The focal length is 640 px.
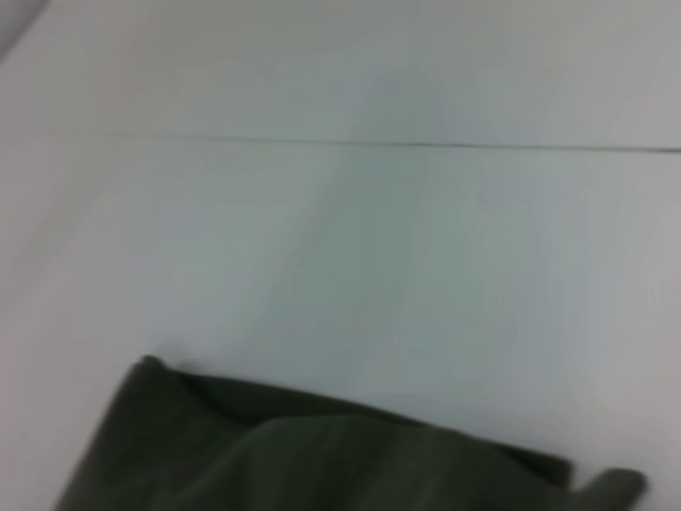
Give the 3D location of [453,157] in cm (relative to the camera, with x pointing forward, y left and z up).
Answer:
(37.4, -6.2, 5.8)

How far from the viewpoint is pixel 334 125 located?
0.43 m

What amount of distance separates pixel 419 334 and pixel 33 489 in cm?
23.4

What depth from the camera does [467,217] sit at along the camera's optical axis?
1.133ft

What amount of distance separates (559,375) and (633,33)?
0.688 feet

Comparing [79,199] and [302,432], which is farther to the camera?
[79,199]

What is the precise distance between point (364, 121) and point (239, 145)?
9.9 centimetres

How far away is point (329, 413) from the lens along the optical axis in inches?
12.24

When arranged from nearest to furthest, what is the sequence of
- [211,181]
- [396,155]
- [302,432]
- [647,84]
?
[302,432]
[647,84]
[396,155]
[211,181]

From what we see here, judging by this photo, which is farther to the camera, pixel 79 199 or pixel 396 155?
pixel 79 199

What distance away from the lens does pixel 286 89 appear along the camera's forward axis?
481 millimetres

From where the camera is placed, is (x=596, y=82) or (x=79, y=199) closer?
(x=596, y=82)

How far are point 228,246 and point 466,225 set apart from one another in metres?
0.16

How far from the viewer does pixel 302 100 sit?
1.526 feet

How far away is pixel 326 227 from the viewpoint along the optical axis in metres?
0.39

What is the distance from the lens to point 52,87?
2.162ft

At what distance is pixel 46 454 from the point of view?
0.38 meters

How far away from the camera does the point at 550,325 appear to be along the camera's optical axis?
29.3cm

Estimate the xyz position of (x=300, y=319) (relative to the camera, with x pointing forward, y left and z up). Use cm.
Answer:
(35.5, 2.6, -3.5)

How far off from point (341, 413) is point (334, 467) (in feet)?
0.11

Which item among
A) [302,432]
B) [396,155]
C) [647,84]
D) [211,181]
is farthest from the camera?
[211,181]

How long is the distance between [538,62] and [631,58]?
0.168 feet

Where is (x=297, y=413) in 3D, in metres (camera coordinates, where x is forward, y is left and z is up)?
(0.320, 0.024, -0.077)
